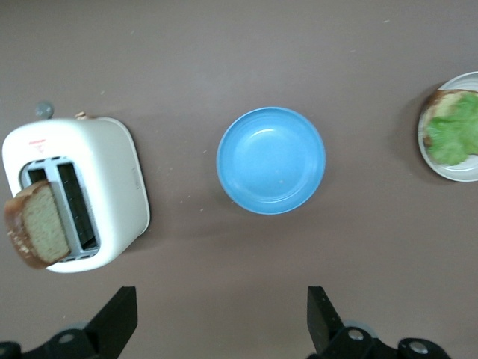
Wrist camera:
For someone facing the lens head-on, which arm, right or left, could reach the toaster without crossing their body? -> right
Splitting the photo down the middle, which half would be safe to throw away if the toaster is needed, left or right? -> right
